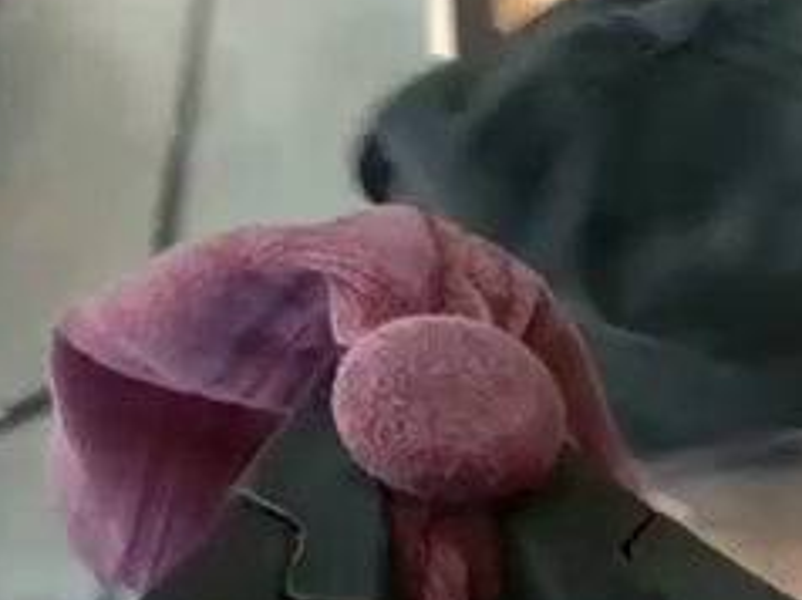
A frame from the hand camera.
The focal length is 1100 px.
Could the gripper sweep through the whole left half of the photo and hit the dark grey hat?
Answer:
no
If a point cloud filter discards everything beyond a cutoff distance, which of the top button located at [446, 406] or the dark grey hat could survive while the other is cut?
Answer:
the top button
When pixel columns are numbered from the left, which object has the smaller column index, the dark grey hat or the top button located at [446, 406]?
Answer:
the top button
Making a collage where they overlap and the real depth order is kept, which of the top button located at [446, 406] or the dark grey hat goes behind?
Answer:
the dark grey hat
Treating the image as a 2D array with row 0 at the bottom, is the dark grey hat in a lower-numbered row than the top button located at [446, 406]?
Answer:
no
